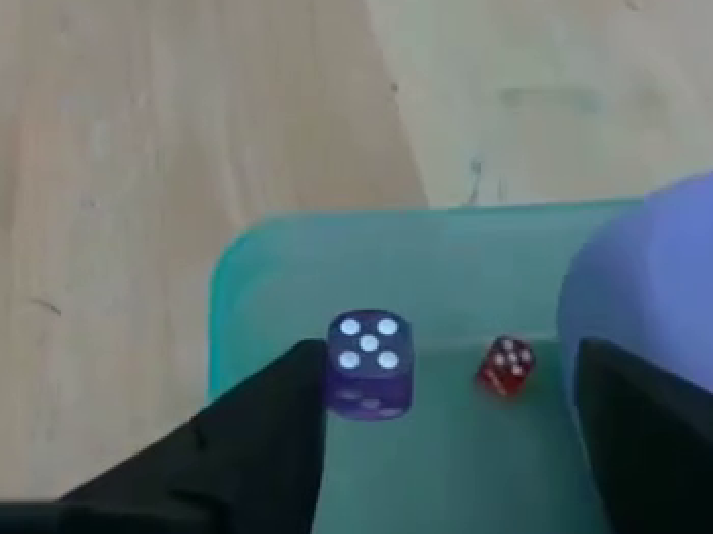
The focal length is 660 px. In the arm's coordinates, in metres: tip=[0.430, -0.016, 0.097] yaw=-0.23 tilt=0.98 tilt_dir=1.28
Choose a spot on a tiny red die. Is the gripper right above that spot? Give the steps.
Tiny red die: at (504, 367)
Where the gripper would land: (394, 502)
Error right in the picture ≈ 0.034 m
Error up in the picture ≈ 0.040 m
Picture right, in the arm's axes = (cos(yaw), sin(yaw)) = (cos(-0.23), sin(-0.23)) = (0.974, -0.228)
Picture up, in the arm's axes = (-sin(yaw), cos(yaw)) = (0.228, 0.974)
Move = error right × picture right + error up × picture up = 0.034 × (0.974, -0.228) + 0.040 × (0.228, 0.974) = (0.042, 0.031) m
Target = tip + move = (0.430, -0.016) + (0.042, 0.031) = (0.472, 0.015) m
Length of the move = √(0.042² + 0.031²) = 0.052 m
Lined up (within 0.02 m)? 0.052 ≥ 0.02, so no
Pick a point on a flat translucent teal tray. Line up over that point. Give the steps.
Flat translucent teal tray: at (282, 272)
Where the gripper would land: (394, 502)
Error right in the picture ≈ -0.037 m
Error up in the picture ≈ 0.069 m
Picture right, in the arm's axes = (cos(yaw), sin(yaw)) = (cos(-0.23), sin(-0.23)) = (0.974, -0.228)
Picture up, in the arm's axes = (-sin(yaw), cos(yaw)) = (0.228, 0.974)
Move = error right × picture right + error up × picture up = -0.037 × (0.974, -0.228) + 0.069 × (0.228, 0.974) = (-0.020, 0.076) m
Target = tip + move = (0.430, -0.016) + (-0.020, 0.076) = (0.410, 0.060) m
Length of the move = √((-0.020)² + 0.076²) = 0.079 m
Already lined up (within 0.02 m)? 0.079 ≥ 0.02, so no
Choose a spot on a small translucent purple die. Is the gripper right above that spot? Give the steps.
Small translucent purple die: at (369, 365)
Where the gripper would land: (394, 502)
Error right in the picture ≈ -0.013 m
Error up in the picture ≈ -0.004 m
Picture right, in the arm's axes = (cos(yaw), sin(yaw)) = (cos(-0.23), sin(-0.23)) = (0.974, -0.228)
Picture up, in the arm's axes = (-sin(yaw), cos(yaw)) = (0.228, 0.974)
Move = error right × picture right + error up × picture up = -0.013 × (0.974, -0.228) + (-0.004) × (0.228, 0.974) = (-0.014, -0.001) m
Target = tip + move = (0.430, -0.016) + (-0.014, -0.001) = (0.416, -0.017) m
Length of the move = √((-0.014)² + (-0.001)²) = 0.014 m
Lined up (within 0.02 m)? 0.014 < 0.02, so yes
